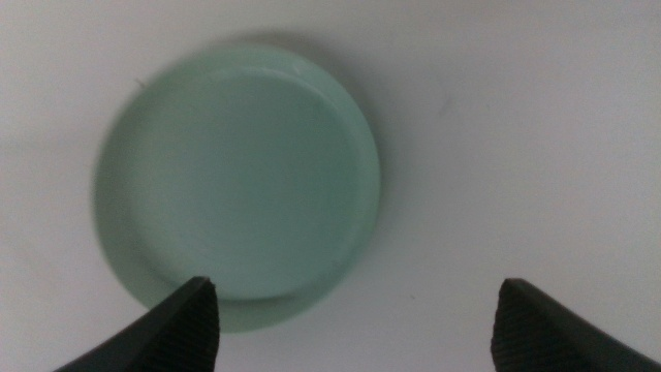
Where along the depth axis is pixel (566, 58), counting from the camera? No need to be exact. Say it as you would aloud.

Thirty centimetres

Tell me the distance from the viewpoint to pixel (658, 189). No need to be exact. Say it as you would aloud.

Twenty-eight centimetres

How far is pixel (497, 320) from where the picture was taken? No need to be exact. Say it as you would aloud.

Twelve centimetres

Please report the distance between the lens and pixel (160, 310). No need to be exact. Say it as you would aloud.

Ten centimetres

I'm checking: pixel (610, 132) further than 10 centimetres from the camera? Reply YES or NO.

YES

